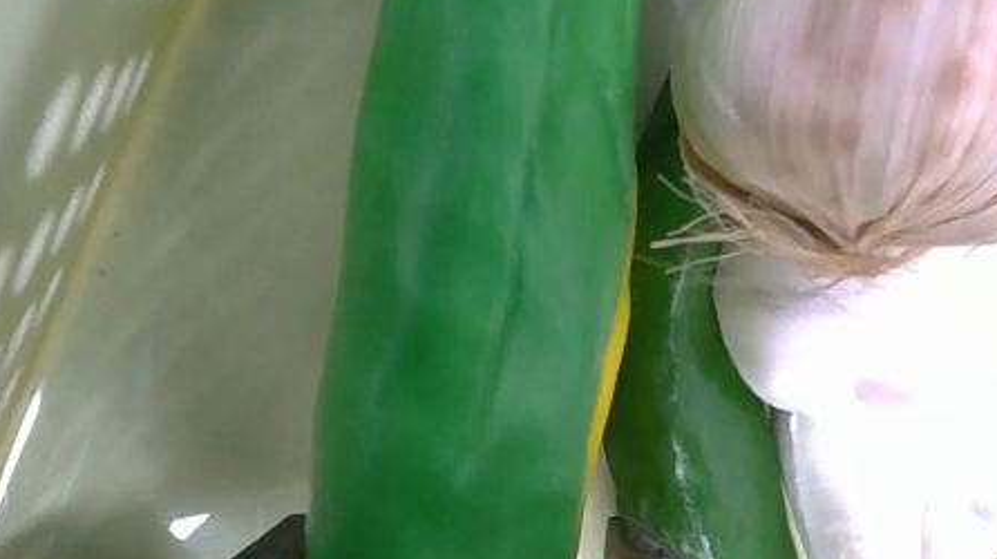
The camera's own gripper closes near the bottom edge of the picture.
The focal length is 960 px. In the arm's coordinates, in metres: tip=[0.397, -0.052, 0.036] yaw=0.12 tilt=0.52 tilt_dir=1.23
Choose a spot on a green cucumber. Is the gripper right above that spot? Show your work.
Green cucumber: at (486, 204)
Spot straight below the gripper: (462, 535)
Offset right in the image ≈ -0.002 m
Offset up in the image ≈ 0.056 m
Image right, in the arm's axes = (cos(yaw), sin(yaw)) = (cos(0.12), sin(0.12)) = (0.993, 0.120)
Image up, in the arm's axes = (-sin(yaw), cos(yaw)) = (-0.120, 0.993)
Move = offset right × image right + offset up × image up = -0.002 × (0.993, 0.120) + 0.056 × (-0.120, 0.993) = (-0.009, 0.055) m
Goal = tip + move = (0.397, -0.052) + (-0.009, 0.055) = (0.388, 0.003) m
Distance to move = √((-0.009)² + 0.055²) = 0.056 m
Lined up (within 0.02 m)? 0.056 ≥ 0.02, so no
